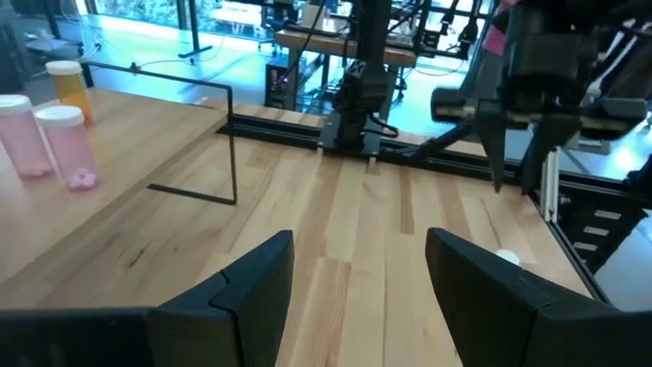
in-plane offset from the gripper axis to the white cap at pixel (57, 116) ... left by 20.1 cm, up by 2.3 cm
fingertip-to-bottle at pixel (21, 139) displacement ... left by 24.4 cm, up by 0.5 cm, forward by 14.7 cm
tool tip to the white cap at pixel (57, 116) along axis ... 13.4 cm
